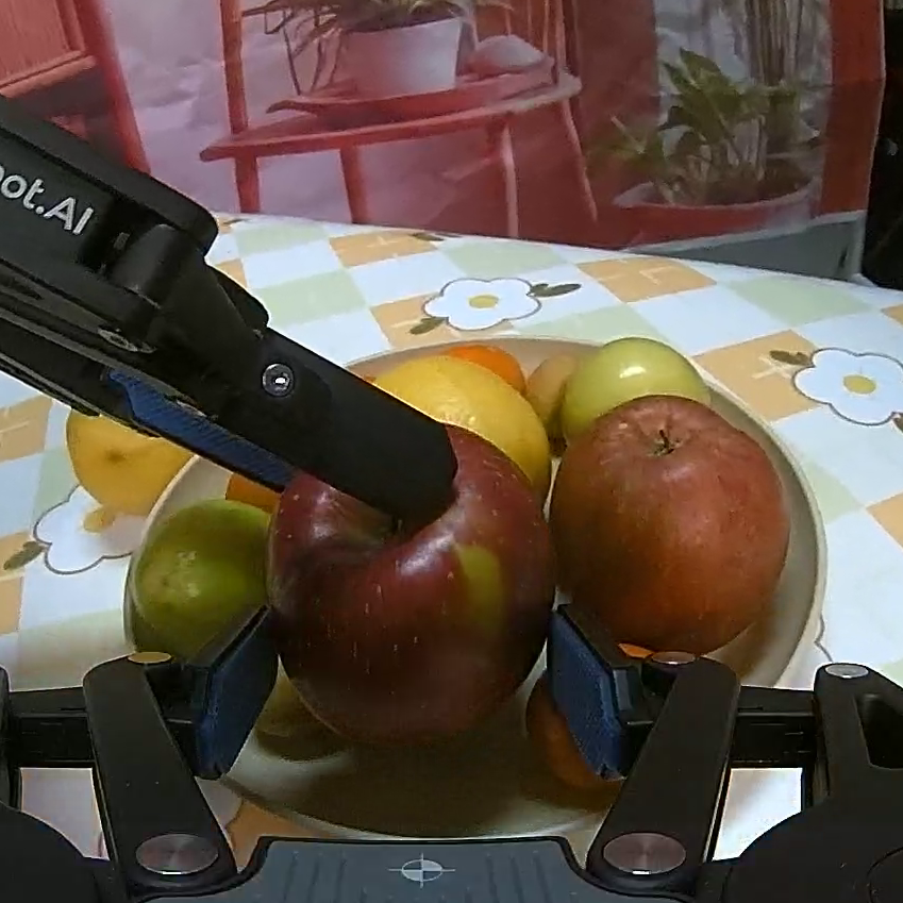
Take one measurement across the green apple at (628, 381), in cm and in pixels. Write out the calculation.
Real size ≈ 4.2 cm
Edge pixels: (560, 399), (693, 364)
Size in the image = √((693 − 560)² + (399 − 364)²) = 138 px
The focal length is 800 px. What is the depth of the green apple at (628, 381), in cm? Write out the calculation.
Depth = focal length × real size / size in the image = 800 × 4.2 / 138 = 24.3 cm
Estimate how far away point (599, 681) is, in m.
0.102
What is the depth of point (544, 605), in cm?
13.6
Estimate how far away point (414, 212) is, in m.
0.951
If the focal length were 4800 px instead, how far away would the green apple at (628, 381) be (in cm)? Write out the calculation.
Depth = focal length × real size / size in the image = 4800 × 4.2 / 138 = 146.1 cm
